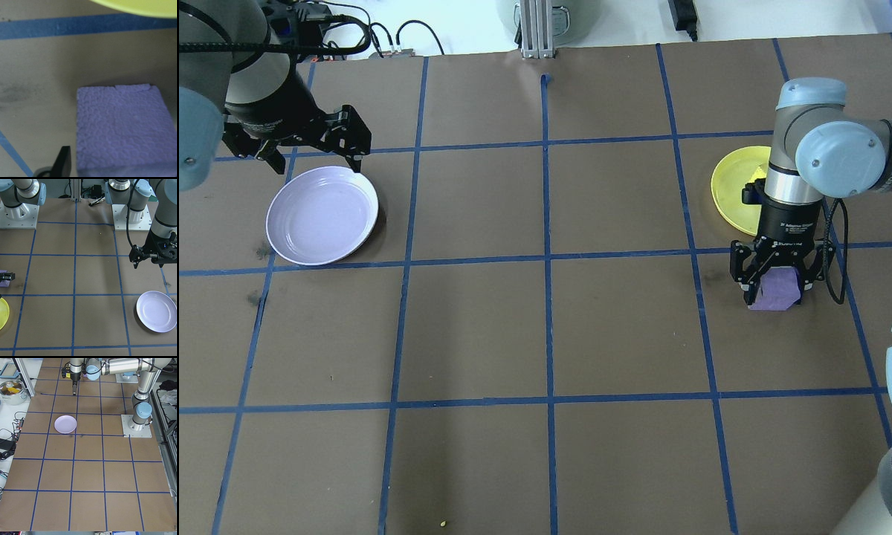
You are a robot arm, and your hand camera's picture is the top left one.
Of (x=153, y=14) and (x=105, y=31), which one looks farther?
(x=105, y=31)

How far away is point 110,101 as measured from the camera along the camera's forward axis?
11.1 centimetres

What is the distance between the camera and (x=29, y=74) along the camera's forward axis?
11.6 cm

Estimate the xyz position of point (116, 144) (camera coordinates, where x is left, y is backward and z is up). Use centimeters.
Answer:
(-1.5, -8.9, -3.0)

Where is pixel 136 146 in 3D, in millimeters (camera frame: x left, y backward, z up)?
(-25, -87, -30)

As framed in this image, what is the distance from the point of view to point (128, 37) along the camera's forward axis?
9.8cm

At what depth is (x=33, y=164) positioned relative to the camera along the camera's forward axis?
21.1cm

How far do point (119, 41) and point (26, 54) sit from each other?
55 mm

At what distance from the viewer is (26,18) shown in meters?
0.09

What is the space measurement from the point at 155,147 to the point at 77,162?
0.133 ft

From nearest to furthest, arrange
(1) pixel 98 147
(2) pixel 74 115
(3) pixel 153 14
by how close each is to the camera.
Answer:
(3) pixel 153 14 → (1) pixel 98 147 → (2) pixel 74 115

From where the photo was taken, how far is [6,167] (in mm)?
215

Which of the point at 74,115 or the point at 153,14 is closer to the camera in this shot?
the point at 153,14

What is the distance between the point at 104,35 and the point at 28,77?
58 millimetres

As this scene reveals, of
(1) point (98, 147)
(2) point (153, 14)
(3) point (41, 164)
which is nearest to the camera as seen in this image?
(2) point (153, 14)

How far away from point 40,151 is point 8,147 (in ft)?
0.11

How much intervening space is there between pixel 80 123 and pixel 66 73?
0.04m

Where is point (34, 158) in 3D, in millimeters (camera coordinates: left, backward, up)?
(61, -199, -79)

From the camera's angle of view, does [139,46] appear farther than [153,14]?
Yes

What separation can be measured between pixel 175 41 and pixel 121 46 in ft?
0.11

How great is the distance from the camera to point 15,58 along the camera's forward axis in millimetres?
107

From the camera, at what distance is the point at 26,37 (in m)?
0.10

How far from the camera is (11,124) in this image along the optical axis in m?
0.15
